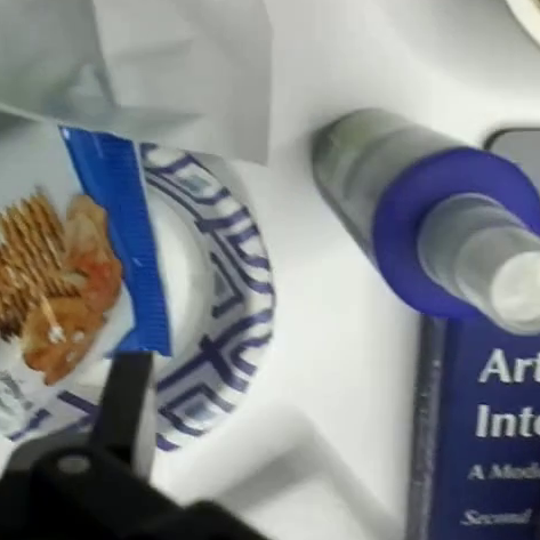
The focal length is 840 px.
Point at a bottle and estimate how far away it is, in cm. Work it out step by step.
Location: (437, 204)
Edge pixels: (381, 273), (518, 168)
Span in pixels = √((518 − 381)² + (273 − 168)²) = 173 px
Physical span ≈ 4.8 cm
Depth = focal length × physical span ÷ span in pixels = 840 × 4.8 ÷ 173 = 23.3 cm
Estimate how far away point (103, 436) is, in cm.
12.6
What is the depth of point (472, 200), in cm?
23.0
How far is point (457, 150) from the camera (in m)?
0.24
